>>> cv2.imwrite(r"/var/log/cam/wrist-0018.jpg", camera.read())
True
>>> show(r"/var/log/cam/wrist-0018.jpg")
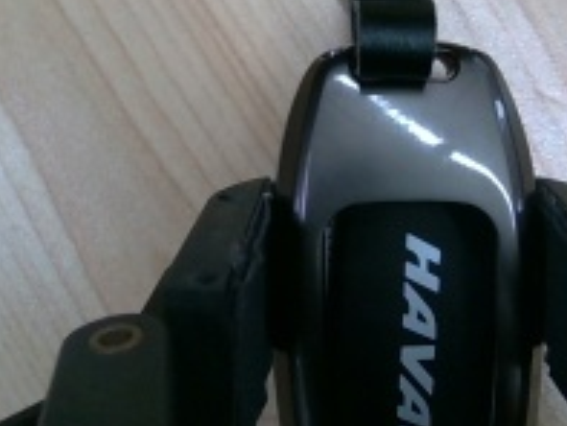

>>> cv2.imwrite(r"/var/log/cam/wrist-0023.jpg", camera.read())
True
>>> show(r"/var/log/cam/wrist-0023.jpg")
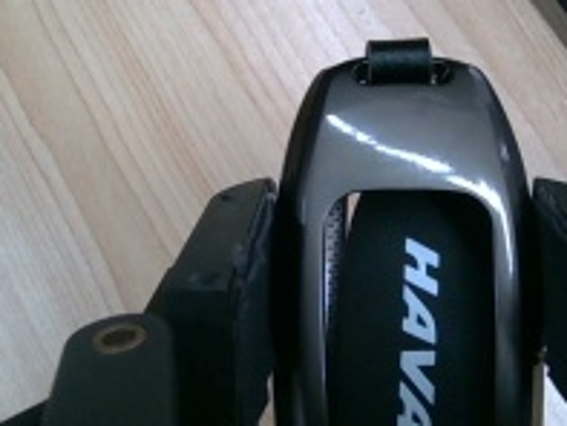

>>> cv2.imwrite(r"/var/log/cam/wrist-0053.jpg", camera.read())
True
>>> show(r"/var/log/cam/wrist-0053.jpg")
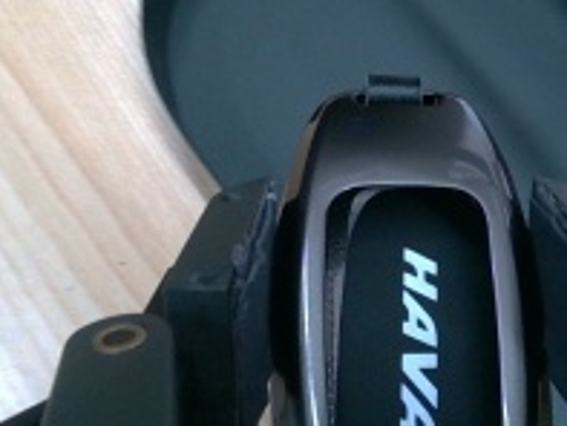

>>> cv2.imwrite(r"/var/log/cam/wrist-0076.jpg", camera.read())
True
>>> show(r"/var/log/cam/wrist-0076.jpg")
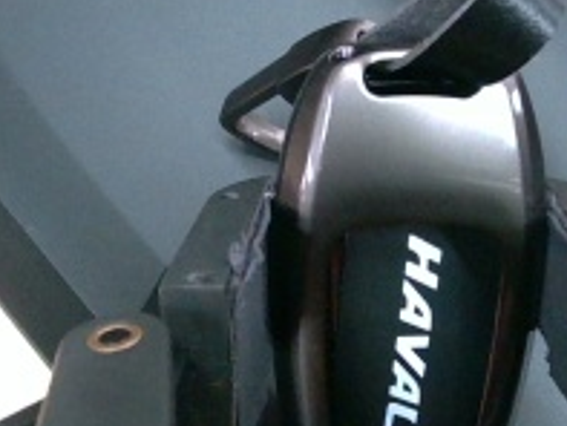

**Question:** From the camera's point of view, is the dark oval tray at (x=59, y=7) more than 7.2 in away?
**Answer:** no

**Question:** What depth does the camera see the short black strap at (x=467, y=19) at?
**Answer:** 2.8 in

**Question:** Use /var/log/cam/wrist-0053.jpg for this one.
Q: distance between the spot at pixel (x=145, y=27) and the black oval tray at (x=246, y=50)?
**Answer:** 1.4 in

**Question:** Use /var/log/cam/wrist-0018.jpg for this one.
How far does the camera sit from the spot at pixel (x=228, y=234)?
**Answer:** 3.2 in

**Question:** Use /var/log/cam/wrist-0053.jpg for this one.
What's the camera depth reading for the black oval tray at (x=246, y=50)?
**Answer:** 9.1 in

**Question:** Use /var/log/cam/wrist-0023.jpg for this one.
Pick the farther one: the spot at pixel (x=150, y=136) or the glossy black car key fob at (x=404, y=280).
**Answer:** the spot at pixel (x=150, y=136)

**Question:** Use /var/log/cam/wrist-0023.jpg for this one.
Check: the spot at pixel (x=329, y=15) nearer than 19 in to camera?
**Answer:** yes

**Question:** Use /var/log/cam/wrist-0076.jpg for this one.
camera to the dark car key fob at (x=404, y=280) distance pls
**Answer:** 3.3 in

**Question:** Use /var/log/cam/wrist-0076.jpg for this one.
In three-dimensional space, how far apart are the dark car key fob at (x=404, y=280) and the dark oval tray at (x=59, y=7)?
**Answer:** 4.1 in

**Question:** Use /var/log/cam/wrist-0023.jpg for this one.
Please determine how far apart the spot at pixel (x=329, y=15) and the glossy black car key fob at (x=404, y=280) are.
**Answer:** 5.9 in

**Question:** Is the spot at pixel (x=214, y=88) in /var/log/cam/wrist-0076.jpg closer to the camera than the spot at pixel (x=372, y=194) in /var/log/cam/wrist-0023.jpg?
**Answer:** no

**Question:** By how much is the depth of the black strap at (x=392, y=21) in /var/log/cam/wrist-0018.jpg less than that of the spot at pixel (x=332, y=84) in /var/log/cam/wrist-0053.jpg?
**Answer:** 5.9 in

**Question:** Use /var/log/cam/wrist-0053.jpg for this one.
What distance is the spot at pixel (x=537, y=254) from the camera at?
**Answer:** 3.5 in

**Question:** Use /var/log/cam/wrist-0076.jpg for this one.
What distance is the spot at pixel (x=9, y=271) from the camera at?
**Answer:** 4.6 in

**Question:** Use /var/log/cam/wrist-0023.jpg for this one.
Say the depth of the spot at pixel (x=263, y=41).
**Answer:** 8.5 in

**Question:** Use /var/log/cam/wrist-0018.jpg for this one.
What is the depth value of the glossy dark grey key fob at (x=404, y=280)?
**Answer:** 3.2 in

